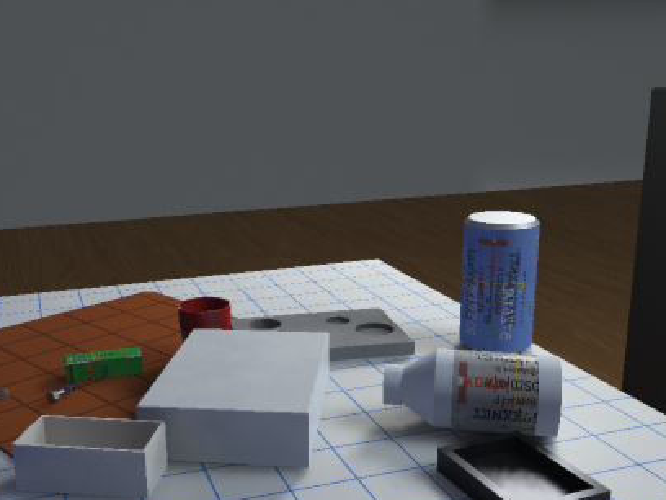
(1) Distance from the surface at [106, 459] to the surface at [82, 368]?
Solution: 20 centimetres
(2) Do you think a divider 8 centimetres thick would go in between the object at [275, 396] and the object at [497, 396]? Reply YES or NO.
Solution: NO
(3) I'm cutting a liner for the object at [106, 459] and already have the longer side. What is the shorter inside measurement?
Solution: 4 centimetres
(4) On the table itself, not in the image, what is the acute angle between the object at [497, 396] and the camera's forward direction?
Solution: 80 deg
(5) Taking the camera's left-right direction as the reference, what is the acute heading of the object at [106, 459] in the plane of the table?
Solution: 5 deg
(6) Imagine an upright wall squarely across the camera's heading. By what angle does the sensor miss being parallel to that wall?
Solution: 13 deg
